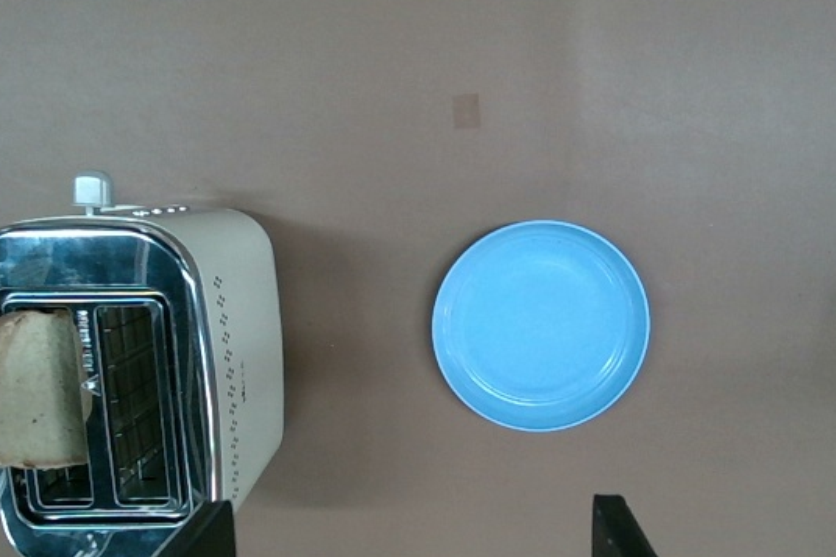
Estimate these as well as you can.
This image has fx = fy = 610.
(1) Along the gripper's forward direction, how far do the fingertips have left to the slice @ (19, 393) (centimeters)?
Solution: The forward offset of the slice @ (19, 393) from the gripper's fingertips along the approach axis is 20.0 centimeters.
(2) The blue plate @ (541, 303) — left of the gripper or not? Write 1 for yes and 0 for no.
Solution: 0
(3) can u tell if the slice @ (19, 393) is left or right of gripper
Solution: In the photo, the slice @ (19, 393) is found to the left of the gripper.
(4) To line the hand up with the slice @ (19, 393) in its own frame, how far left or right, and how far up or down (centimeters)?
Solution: To center the slice @ (19, 393) on the tool axis, the gripper moves 25.7 centimeters left and 2.3 centimeters down.
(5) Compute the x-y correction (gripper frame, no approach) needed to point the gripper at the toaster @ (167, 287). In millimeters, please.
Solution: To center the toaster @ (167, 287) on the tool axis, the gripper moves 172 millimeters left and 40 millimeters up.
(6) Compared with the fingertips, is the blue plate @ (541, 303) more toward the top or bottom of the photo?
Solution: The blue plate @ (541, 303) is nearer the top of the photo than the fingertips.
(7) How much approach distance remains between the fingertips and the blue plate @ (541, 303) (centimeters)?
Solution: The gripper's remaining advance to be level with the blue plate @ (541, 303) is 40.1 centimeters.
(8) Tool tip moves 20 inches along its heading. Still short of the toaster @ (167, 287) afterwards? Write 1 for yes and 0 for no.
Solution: 0
